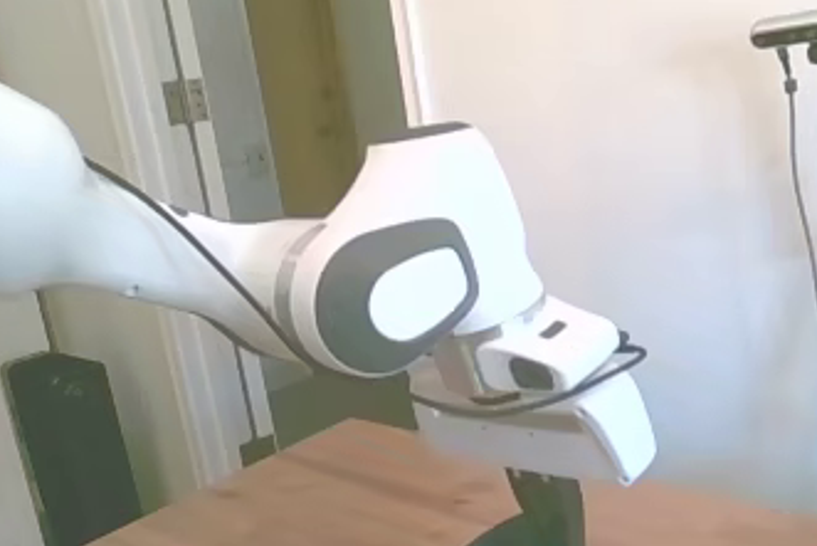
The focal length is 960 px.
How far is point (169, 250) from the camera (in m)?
0.596
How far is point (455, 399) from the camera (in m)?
0.708
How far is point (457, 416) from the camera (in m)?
0.720
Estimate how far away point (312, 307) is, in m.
0.552
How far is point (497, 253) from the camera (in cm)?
61.7
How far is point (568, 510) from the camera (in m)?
0.710
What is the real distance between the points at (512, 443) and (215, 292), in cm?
23.0
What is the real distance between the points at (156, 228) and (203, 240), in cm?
3.3
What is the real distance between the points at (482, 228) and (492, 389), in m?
0.108
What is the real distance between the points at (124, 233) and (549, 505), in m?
0.348
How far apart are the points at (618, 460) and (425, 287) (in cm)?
17.2
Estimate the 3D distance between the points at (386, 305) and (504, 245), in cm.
10.1
